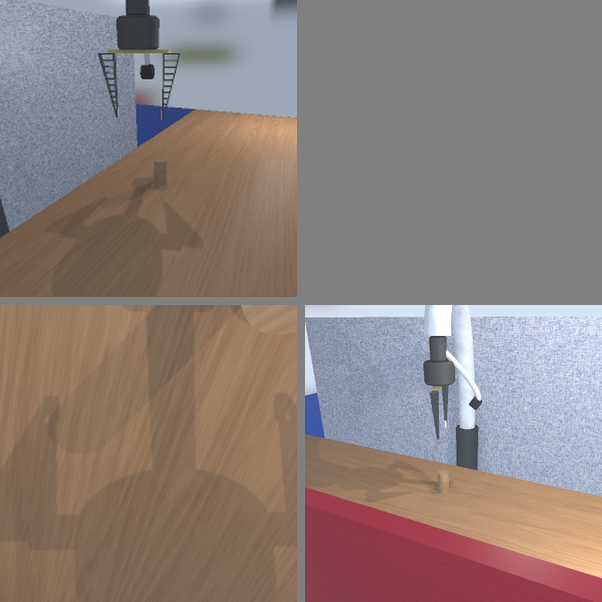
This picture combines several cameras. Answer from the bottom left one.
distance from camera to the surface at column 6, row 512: 33 cm.
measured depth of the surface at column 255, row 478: 30 cm.
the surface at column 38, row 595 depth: 38 cm.
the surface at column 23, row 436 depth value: 28 cm.
